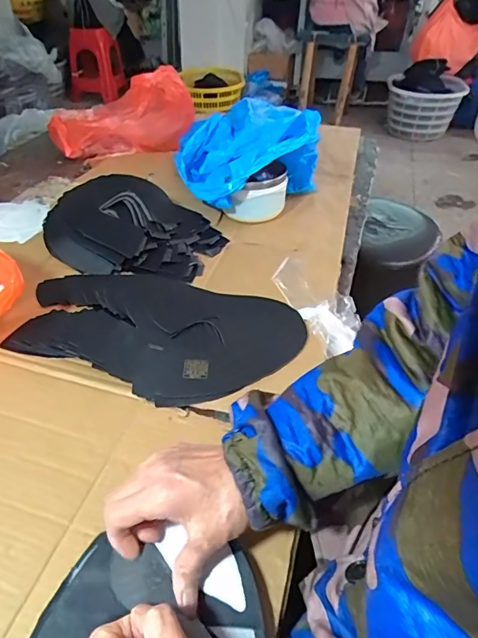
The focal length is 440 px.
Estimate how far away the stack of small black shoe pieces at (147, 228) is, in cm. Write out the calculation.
Endpoints: (43, 226), (228, 240)
True size ≈ 31.3 cm
Size in pixels = √((228 - 43)² + (240 - 226)²) = 186 px
Depth = focal length × true size / size in pixels = 440 × 31.3 / 186 = 74.0 cm
